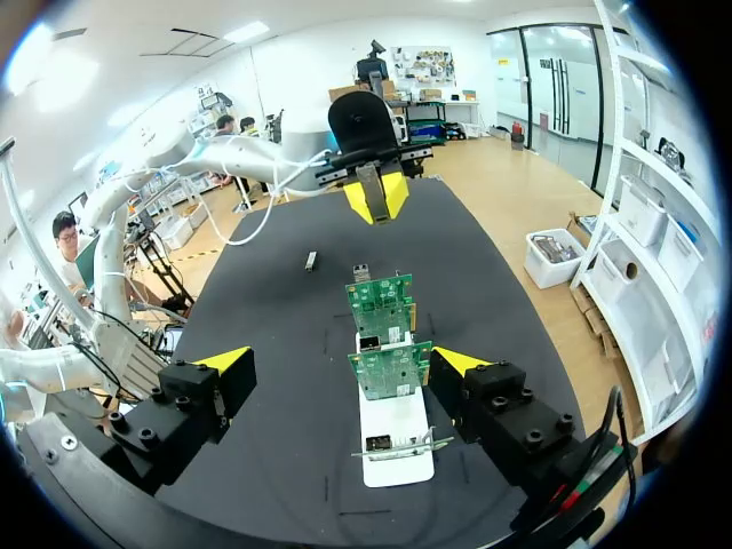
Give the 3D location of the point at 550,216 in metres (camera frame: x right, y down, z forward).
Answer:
(1.729, -0.434, 1.521)

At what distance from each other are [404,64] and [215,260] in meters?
3.627

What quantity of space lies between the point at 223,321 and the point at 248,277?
0.128 meters

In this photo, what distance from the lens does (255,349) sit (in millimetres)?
369

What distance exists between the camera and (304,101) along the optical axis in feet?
9.191

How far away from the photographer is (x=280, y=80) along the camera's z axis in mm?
2567

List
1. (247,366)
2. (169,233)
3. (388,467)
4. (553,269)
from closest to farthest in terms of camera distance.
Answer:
(247,366)
(388,467)
(553,269)
(169,233)

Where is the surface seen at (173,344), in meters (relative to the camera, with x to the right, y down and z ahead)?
(-0.863, 0.380, 0.900)

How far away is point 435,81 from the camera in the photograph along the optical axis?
2717mm

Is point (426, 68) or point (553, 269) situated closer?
point (553, 269)

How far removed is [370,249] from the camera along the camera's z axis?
0.505 m

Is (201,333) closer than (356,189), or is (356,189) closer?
(356,189)

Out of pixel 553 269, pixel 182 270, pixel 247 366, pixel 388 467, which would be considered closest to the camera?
pixel 247 366

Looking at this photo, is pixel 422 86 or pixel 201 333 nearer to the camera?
pixel 201 333

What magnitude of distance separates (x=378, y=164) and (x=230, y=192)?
12.986 feet

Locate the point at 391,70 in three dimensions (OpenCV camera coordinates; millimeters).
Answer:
(602, -2878, 2627)

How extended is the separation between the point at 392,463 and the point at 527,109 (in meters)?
4.454

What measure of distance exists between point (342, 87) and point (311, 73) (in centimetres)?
55.3

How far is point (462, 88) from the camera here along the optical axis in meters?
2.742

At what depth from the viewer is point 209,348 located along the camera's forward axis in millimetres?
383

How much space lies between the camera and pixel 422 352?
0.179m

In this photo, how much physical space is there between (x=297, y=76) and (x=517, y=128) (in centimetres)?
330.7

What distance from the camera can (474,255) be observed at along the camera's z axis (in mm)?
430
